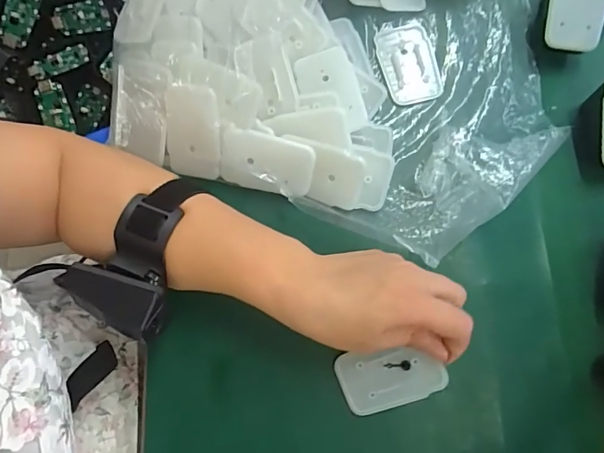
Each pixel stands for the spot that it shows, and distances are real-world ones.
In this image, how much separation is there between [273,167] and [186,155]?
69mm

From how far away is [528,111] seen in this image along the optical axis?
0.349 metres

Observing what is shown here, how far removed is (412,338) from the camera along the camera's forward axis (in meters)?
0.279

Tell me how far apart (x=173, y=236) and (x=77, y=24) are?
0.352 metres

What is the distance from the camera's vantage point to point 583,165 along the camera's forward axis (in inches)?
13.49

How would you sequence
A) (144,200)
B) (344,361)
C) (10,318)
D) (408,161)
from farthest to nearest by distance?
1. (408,161)
2. (344,361)
3. (144,200)
4. (10,318)

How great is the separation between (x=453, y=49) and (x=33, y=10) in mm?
436

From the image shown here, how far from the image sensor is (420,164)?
0.338 metres

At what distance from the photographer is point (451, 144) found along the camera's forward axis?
0.336 metres

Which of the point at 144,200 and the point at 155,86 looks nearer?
the point at 144,200

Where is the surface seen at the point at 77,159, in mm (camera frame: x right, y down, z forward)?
(-151, -45, 291)

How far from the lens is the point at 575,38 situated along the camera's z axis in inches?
13.52

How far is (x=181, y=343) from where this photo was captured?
1.051ft

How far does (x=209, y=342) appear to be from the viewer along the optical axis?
0.322 metres

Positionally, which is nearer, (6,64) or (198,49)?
(198,49)

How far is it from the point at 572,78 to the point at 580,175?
0.283 ft

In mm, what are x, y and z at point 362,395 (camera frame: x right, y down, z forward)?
(42, 117, 302)

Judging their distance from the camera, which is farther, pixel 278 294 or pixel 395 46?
pixel 395 46

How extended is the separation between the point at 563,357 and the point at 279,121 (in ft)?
0.865

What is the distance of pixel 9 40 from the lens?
1.554ft

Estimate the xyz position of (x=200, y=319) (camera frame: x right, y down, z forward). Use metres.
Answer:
(-0.074, 0.068, 0.318)

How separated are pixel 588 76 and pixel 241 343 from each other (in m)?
0.355

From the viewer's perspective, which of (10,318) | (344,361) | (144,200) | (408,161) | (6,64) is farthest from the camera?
(6,64)
